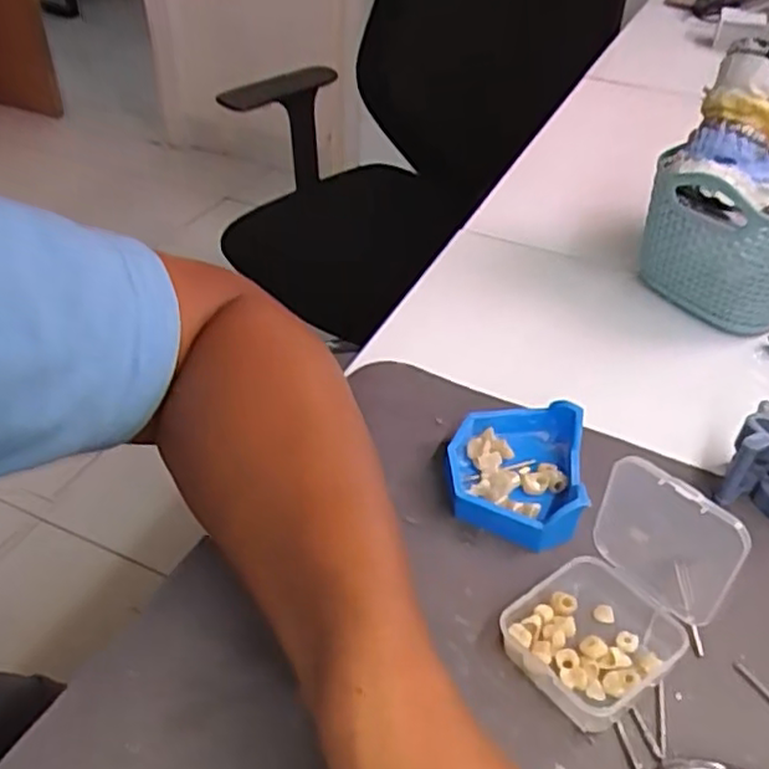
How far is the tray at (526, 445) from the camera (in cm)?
36.0
